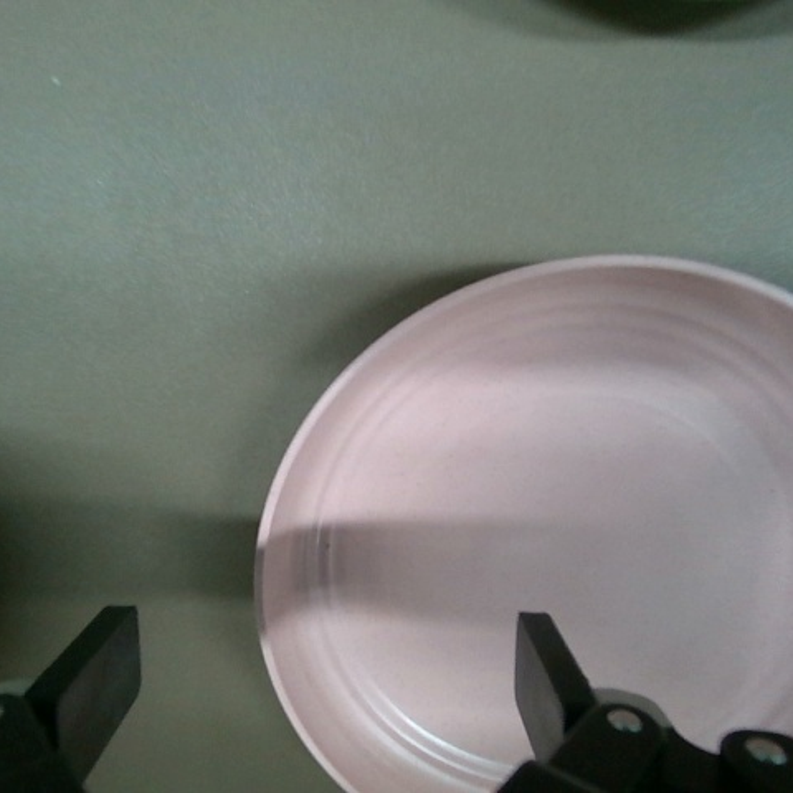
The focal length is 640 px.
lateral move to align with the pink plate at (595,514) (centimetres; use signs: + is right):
8
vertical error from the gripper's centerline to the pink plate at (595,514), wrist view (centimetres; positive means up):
2
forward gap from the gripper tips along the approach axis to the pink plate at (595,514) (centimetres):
4
